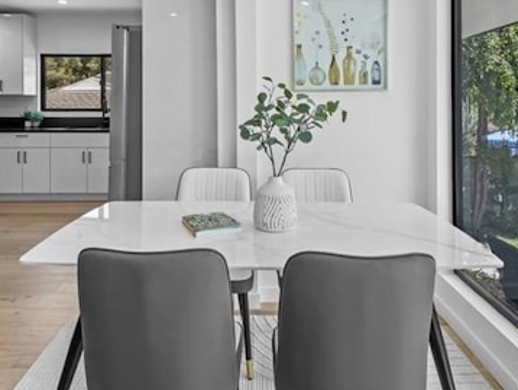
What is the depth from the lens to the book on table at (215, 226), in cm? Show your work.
Edge pixels: (184, 227), (239, 222)
Real size across the view: about 21.0 cm
Apparent size = sqrt((239 - 184)^2 + (227 - 222)^2) = 55 px
Focal length: about 530 px
Distance = focal length * real size / apparent size = 530 * 21.0 / 55 = 202.4 cm
